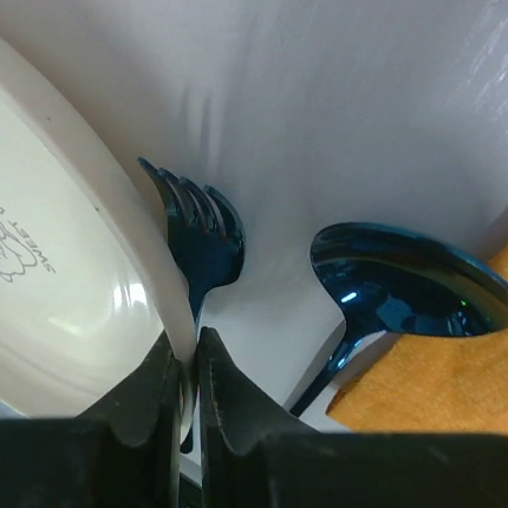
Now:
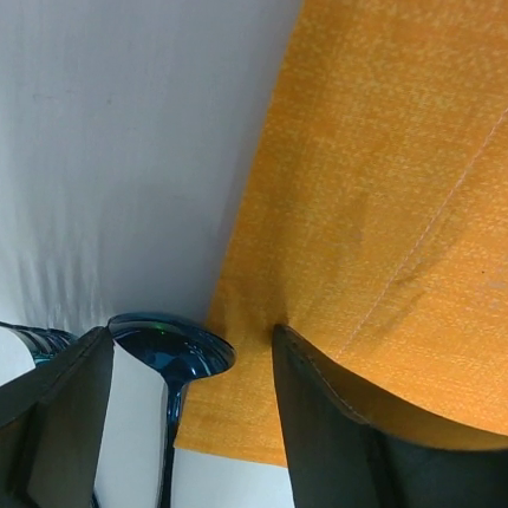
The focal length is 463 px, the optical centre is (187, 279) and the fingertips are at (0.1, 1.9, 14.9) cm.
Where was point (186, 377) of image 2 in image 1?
[386, 328]
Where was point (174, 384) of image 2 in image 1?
[358, 329]
